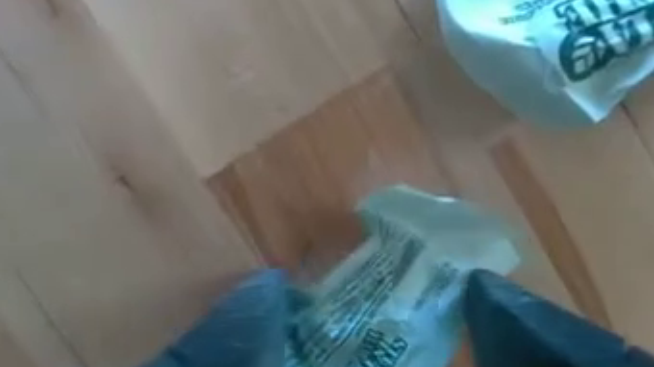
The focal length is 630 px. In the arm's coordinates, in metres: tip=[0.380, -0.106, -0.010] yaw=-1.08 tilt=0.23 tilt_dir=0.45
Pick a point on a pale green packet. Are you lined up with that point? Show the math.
Pale green packet: at (374, 339)
Going straight down, the gripper lands at: (383, 292)
Error right in the picture ≈ -0.003 m
Error up in the picture ≈ -0.004 m
Picture right, in the arm's axes = (cos(yaw), sin(yaw)) = (cos(-1.08), sin(-1.08)) = (0.471, -0.882)
Picture up, in the arm's axes = (-sin(yaw), cos(yaw)) = (0.882, 0.471)
Move = error right × picture right + error up × picture up = -0.003 × (0.471, -0.882) + (-0.004) × (0.882, 0.471) = (-0.005, 0.001) m
Goal = tip + move = (0.380, -0.106) + (-0.005, 0.001) = (0.375, -0.105) m
Length of the move = √((-0.005)² + 0.001²) = 0.005 m
Lined up (within 0.02 m)? 0.005 < 0.02, so yes
